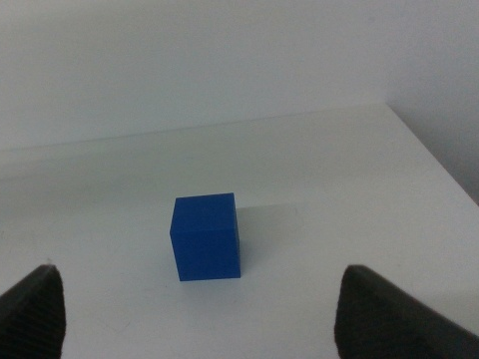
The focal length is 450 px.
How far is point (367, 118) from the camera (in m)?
0.583
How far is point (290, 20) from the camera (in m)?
0.568
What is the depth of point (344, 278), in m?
0.113
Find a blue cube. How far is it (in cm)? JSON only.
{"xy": [204, 229], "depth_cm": 33.0}
